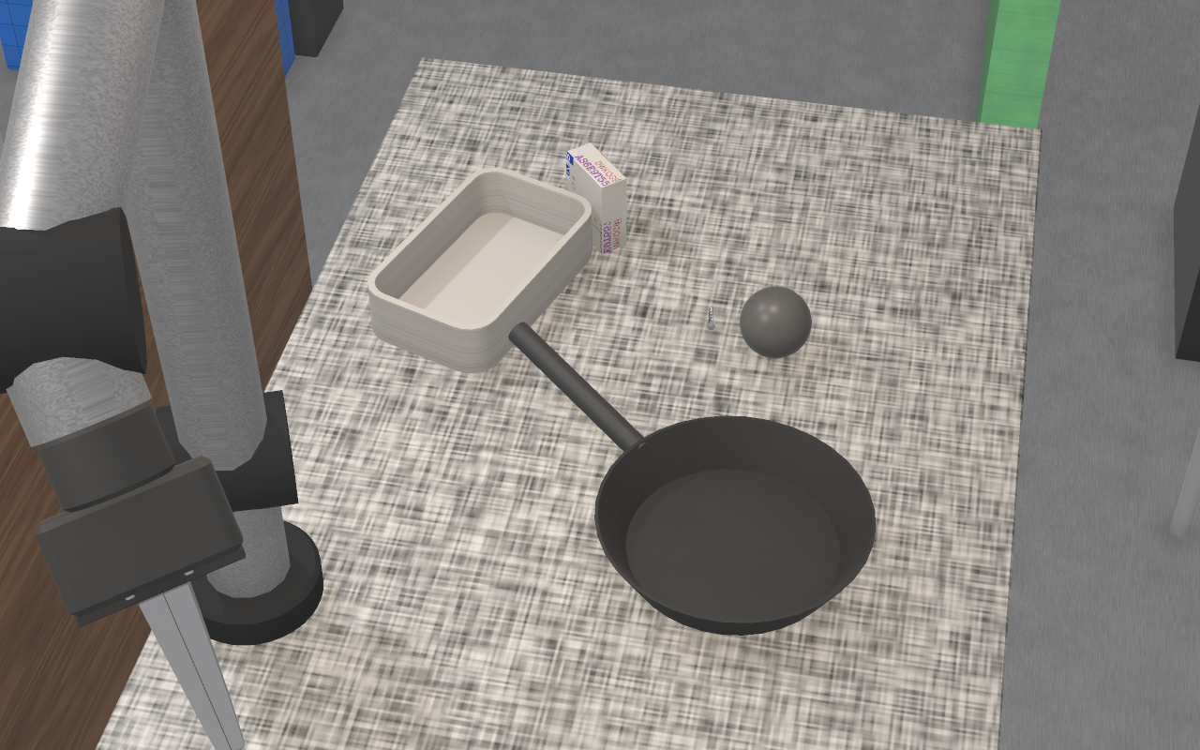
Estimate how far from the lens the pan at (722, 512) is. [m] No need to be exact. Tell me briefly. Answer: I'd estimate 1.7m.
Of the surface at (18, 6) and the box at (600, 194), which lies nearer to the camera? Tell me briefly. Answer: The box at (600, 194) is nearer.
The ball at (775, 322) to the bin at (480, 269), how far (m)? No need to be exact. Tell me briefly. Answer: approx 0.3m
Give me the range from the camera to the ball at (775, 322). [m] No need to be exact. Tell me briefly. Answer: 1.9m, roughly.
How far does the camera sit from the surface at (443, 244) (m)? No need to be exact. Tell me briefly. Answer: Depth: 2.0m.
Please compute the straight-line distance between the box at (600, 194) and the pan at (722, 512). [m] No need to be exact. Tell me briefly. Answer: 0.4m
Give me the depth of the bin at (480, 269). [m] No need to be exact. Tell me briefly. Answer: Roughly 2.0m from the viewpoint.
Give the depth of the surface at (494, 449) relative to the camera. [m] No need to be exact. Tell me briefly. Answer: Depth: 1.8m.
